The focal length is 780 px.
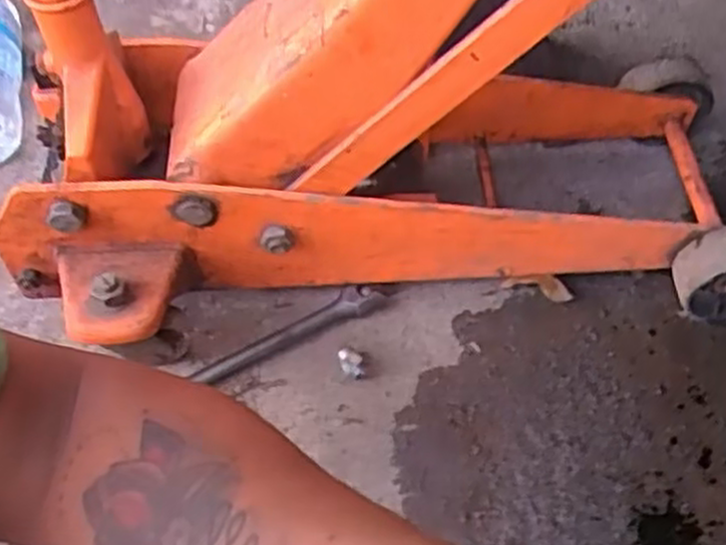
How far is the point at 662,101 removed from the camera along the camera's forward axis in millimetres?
772

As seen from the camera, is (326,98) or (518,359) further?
(518,359)

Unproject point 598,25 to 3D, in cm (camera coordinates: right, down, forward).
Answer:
(29.2, -30.5, 95.4)

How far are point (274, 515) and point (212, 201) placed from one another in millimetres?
370

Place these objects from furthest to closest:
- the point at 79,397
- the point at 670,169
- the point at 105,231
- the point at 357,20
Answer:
the point at 670,169
the point at 105,231
the point at 357,20
the point at 79,397

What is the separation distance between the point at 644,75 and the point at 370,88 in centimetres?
38.0

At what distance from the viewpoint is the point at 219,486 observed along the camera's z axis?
0.909 feet

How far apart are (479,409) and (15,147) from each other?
52.6 cm

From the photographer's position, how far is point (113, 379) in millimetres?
316

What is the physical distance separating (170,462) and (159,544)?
28 mm

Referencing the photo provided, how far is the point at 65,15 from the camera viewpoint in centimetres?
55.8

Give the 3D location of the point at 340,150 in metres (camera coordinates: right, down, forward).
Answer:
(-0.016, -0.091, 0.587)

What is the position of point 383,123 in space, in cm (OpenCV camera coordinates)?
(1.6, -10.8, 56.7)

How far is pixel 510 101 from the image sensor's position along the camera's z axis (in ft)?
2.441

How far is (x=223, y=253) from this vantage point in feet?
2.117

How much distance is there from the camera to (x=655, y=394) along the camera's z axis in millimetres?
670

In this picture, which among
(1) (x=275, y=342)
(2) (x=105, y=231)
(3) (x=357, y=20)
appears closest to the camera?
(3) (x=357, y=20)

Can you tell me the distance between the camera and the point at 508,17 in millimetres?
501

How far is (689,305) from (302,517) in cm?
55.1

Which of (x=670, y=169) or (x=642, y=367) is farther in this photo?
(x=670, y=169)

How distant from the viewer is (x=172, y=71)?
2.278 ft

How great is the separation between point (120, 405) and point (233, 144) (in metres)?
0.323

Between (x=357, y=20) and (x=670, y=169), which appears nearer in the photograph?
(x=357, y=20)
